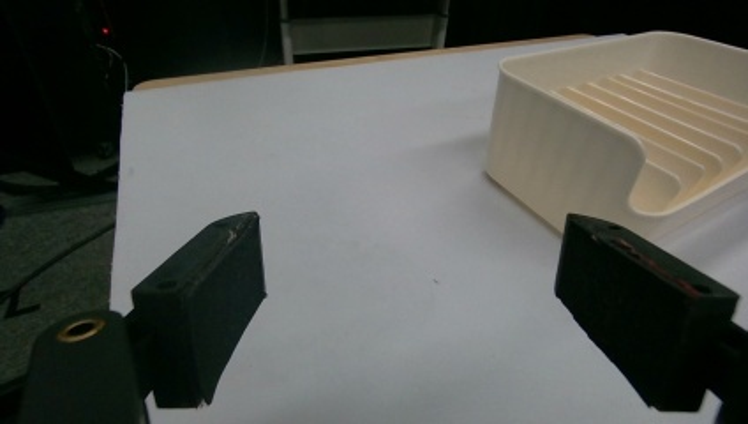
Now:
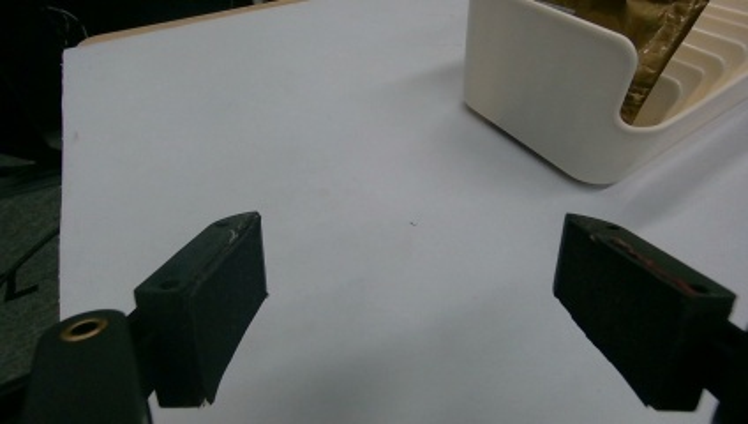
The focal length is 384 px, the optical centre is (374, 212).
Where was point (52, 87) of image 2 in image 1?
[87, 116]
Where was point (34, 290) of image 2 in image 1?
[35, 309]
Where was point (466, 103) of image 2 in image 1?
[488, 173]
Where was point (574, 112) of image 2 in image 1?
[588, 192]
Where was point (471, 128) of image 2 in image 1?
[491, 196]
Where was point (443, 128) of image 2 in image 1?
[465, 194]
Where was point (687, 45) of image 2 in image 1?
[690, 143]
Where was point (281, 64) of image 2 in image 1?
[319, 122]
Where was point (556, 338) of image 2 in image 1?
[568, 402]
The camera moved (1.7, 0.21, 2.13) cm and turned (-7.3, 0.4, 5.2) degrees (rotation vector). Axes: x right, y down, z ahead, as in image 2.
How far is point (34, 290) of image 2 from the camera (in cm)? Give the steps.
Same point in image 1: (35, 309)
Lens distortion: small
Corrected for the turn = (35, 309) rotated by (7.3, -0.4, -5.2) degrees = (48, 288)
Parallax in x = 48 - 34 = 14 px
Pixels from centre = 48 - 374 = -326 px
Depth = (focal length · move right - pixels from centre · move ahead) / parallax = (384 · 1.7 - (-326) · 2.13) / 14 = (652.8 - (-694.38)) / 14 = 1347.18 / 14 = 96.2 cm
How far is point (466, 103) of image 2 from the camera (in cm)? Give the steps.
Same point in image 1: (488, 173)
Lens distortion: small
Corrected for the turn = (488, 173) rotated by (7.3, -0.4, -5.2) degrees = (481, 112)
Parallax in x = 481 - 466 = 15 px
Pixels from centre = 481 - 374 = 107 px
Depth = (focal length · move right - pixels from centre · move ahead) / parallax = (384 · 1.7 - 107 · 2.13) / 15 = (652.8 - 227.91) / 15 = 424.89 / 15 = 28.3 cm
